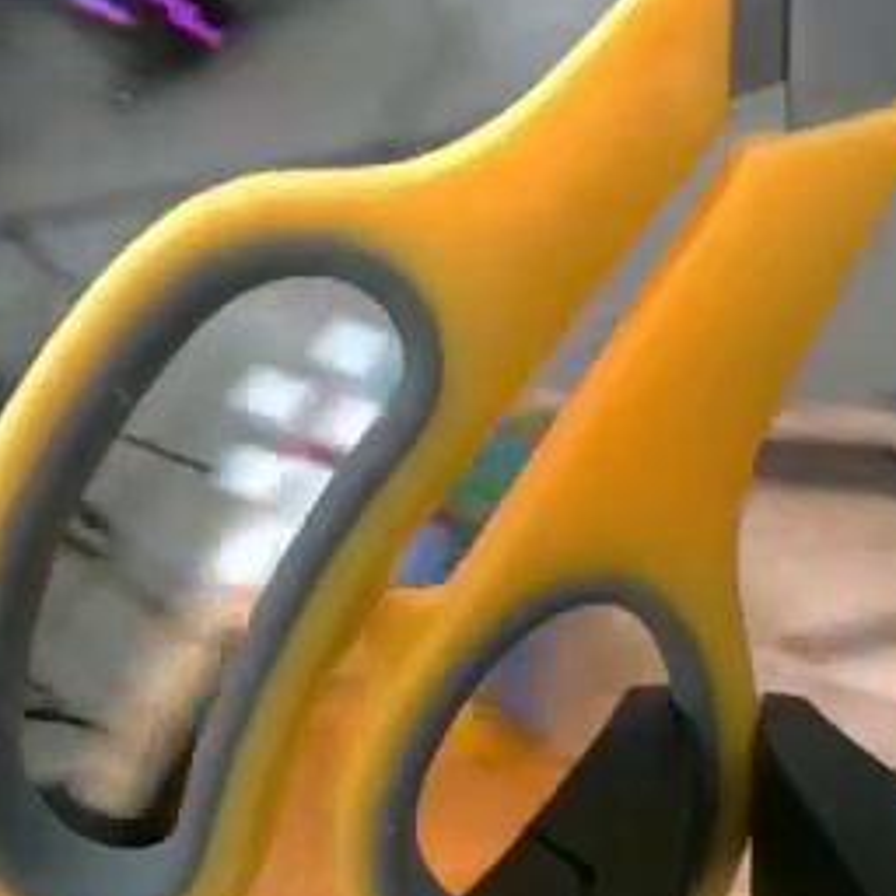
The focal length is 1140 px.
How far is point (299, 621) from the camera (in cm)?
9.3
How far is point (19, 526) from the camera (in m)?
0.086
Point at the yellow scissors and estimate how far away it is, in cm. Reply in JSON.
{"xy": [484, 229], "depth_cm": 9.0}
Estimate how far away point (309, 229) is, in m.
0.086
